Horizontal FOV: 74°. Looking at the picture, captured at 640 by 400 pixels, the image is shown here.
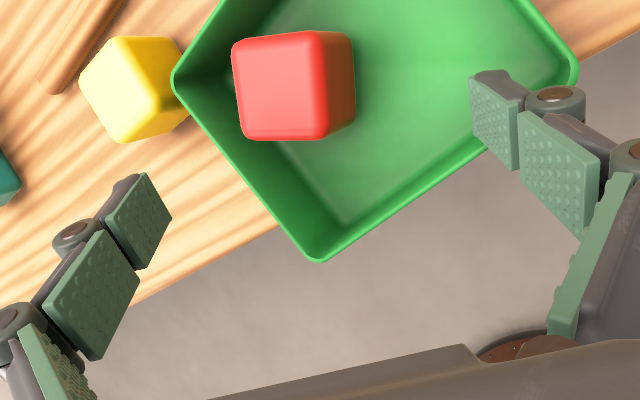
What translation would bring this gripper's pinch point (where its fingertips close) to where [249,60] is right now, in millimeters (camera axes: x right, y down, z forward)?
(-29, -48, 31)

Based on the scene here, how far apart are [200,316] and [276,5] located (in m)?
1.372

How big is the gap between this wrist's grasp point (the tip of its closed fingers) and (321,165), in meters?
0.091

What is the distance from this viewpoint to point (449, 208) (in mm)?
979

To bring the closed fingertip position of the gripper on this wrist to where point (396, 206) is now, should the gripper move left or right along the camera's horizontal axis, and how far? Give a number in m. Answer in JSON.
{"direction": "right", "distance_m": 0.040}

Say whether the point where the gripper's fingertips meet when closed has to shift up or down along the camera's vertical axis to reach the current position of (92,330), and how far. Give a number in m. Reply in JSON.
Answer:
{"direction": "down", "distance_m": 0.054}

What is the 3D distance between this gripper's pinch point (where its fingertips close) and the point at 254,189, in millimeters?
67

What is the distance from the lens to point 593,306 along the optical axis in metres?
0.067

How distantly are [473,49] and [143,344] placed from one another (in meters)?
1.738

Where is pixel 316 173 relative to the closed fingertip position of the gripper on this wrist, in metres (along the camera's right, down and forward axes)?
(0.002, 0.001, 0.094)

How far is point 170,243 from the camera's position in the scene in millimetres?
342

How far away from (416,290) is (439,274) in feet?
0.255

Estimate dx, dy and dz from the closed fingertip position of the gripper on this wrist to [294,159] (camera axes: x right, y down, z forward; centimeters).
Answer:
(-1.1, -0.8, 9.6)

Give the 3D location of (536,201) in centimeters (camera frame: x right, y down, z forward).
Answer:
(45.4, 0.3, 89.7)

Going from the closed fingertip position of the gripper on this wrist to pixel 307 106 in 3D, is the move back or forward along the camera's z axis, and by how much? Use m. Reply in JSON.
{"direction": "forward", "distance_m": 0.026}

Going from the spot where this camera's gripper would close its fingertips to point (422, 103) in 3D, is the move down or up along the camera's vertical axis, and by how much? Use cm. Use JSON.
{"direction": "up", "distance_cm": 3.3}

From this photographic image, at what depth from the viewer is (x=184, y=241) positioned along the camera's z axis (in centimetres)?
33.5

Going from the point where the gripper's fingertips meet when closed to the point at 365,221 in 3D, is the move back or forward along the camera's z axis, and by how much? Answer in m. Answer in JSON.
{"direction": "forward", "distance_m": 0.061}

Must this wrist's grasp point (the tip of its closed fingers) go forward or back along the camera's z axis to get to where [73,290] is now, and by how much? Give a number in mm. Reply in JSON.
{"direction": "back", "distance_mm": 50}

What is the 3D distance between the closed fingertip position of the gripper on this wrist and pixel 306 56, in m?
0.050
